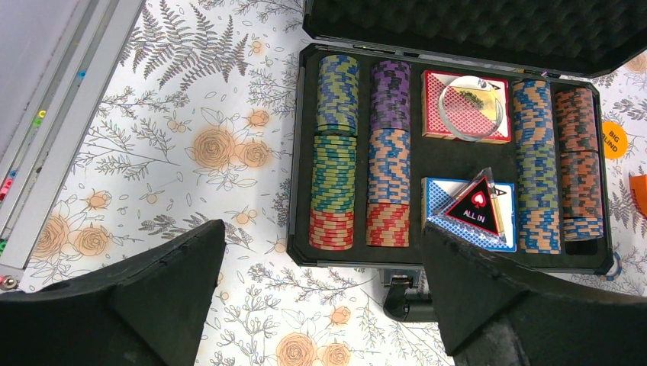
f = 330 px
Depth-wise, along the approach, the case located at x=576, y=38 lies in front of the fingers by 0.25 meters.
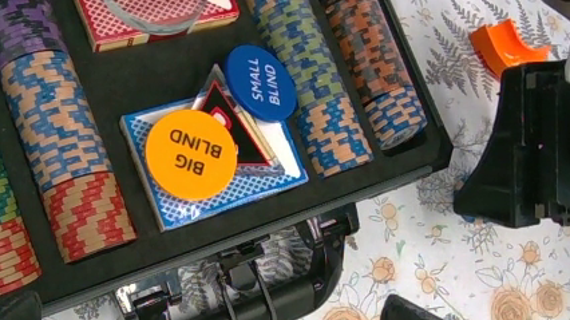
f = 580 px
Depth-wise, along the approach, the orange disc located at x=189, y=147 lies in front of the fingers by 0.14 meters.
